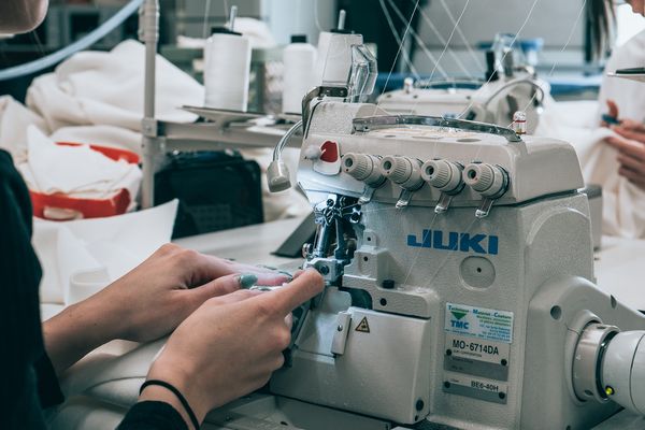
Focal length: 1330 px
Query: The thread spool @ (x=227, y=70) — how long is it? I need it in meters. Reply in plain English.
Result: Lengthwise, the thread spool @ (x=227, y=70) comes in at around 0.15 meters.
Query: how wide the thread spool @ (x=227, y=70) is? I need it in meters. Reply in plain English.
Result: The width of the thread spool @ (x=227, y=70) is 0.09 meters.
Query: Say the depth of the thread spool @ (x=227, y=70). I need it in meters. Reply in plain English.
Result: The thread spool @ (x=227, y=70) has a depth from the camera of 2.53 meters.
